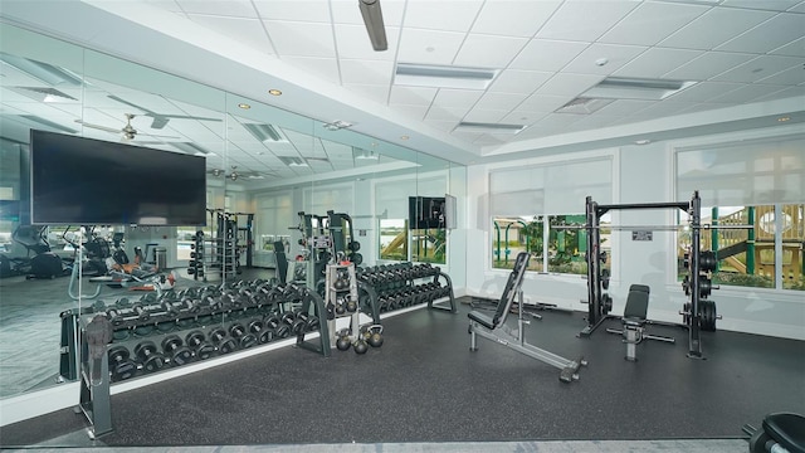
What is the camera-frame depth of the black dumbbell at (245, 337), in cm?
332.2
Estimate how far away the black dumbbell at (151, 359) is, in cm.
274.8
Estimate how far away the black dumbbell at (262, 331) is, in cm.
346.3
